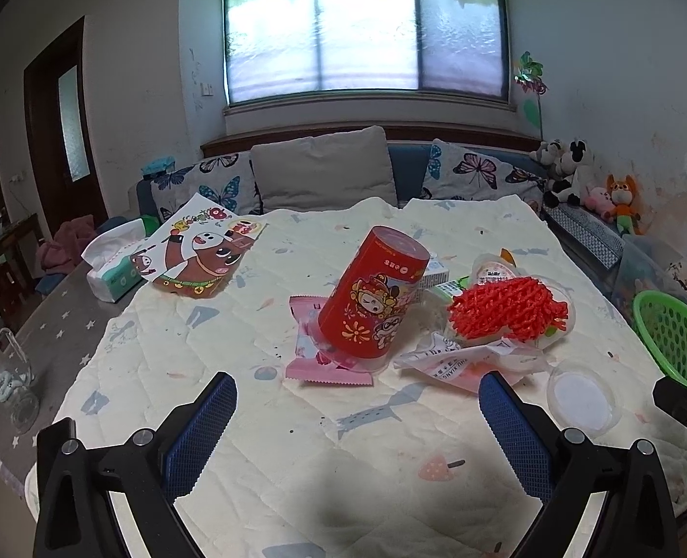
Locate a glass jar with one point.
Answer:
(10, 387)

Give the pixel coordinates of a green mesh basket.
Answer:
(679,344)

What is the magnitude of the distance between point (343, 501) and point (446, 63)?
233.7 centimetres

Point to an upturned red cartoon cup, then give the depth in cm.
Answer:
(375, 295), 24.2 cm

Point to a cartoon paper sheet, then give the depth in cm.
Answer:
(195, 251), 48.7 cm

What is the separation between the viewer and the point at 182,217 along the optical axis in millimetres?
530

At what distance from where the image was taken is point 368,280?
0.24m

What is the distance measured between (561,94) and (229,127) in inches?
84.21

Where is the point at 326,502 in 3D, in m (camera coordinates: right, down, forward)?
(-0.014, 0.166, 0.178)

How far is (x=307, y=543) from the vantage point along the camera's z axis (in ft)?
0.49

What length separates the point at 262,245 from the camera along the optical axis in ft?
1.77

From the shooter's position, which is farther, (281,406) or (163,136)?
(163,136)

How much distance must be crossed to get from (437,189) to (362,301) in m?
1.13

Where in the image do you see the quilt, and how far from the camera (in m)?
[307,470], 0.202 m

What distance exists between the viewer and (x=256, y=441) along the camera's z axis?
0.23 metres

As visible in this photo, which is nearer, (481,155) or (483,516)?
(483,516)

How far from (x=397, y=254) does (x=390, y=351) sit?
123 millimetres

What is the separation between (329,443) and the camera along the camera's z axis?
0.22 metres

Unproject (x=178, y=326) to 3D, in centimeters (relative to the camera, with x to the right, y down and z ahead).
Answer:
(-22.6, 6.3, 36.3)

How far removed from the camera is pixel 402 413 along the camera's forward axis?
242mm

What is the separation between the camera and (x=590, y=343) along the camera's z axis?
0.903 feet

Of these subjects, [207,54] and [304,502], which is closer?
[304,502]

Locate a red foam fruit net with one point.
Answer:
(509,307)
